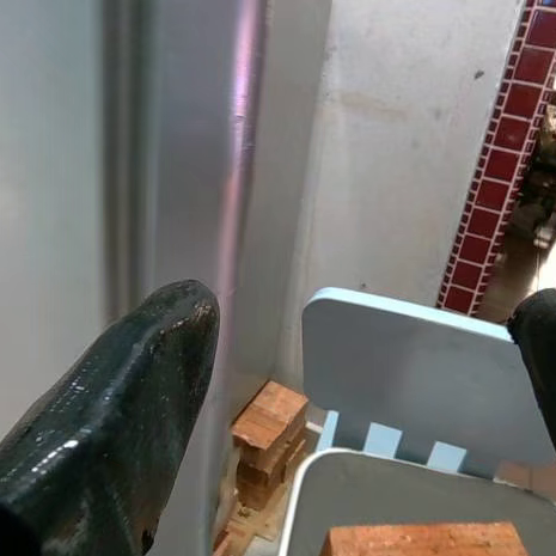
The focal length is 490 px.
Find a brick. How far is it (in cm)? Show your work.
Location: (428, 551)
Edge pixels: (323, 548), (524, 548)
Span in the image = 524 - 323 = 201 px
True span ≈ 20.8 cm
Depth = focal length * true span / span in the image = 490 * 20.8 / 201 = 50.7 cm
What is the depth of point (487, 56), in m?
0.81
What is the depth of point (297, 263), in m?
1.04
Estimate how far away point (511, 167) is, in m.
0.82
